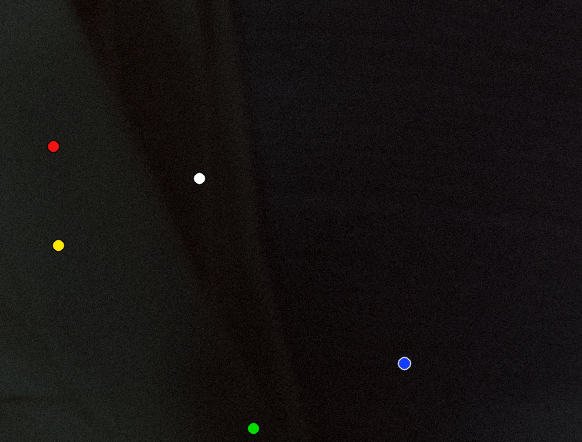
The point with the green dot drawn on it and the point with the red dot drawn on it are 2.9 inches apart.
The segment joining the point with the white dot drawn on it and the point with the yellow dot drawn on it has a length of 1.3 inches.
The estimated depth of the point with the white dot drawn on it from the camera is 2.9 inches.
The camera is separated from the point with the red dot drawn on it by 2.8 inches.
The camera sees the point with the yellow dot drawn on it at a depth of 2.9 inches.
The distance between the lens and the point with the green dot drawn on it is 3.2 inches.
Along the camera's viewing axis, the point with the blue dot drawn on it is 3.1 inches out.
